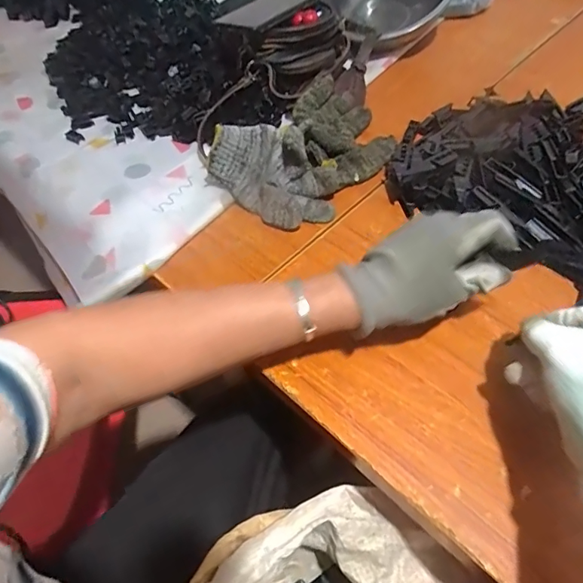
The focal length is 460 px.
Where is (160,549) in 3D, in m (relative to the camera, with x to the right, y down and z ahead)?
(-0.136, 0.268, 0.477)

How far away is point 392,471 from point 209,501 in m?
0.247

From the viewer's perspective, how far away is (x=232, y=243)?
1.584 feet

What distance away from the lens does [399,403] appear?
37.8 cm

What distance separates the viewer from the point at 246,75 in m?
0.609

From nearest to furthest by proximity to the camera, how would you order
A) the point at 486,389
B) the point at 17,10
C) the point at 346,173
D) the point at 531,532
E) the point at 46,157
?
the point at 531,532
the point at 486,389
the point at 346,173
the point at 46,157
the point at 17,10

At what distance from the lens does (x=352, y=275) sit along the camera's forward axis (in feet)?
1.197

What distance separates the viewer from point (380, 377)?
0.392 meters

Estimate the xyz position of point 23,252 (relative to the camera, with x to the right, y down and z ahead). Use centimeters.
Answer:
(-73.8, -10.7, 126.6)

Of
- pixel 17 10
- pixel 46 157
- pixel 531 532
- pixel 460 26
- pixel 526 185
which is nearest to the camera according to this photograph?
pixel 531 532

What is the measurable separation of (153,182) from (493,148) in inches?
15.26

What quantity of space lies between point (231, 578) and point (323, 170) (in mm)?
391

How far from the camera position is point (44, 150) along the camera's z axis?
0.600 metres

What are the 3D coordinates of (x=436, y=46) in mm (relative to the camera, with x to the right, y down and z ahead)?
(225, -381, 713)

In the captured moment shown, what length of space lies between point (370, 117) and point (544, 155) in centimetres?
21.4

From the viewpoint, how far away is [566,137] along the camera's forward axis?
524 millimetres

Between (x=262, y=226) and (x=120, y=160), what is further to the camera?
(x=120, y=160)

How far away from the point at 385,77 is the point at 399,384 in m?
0.479

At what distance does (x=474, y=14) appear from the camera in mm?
742

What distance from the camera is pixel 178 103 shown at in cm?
60.6

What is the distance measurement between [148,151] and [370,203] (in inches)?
11.57

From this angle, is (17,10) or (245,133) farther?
(17,10)
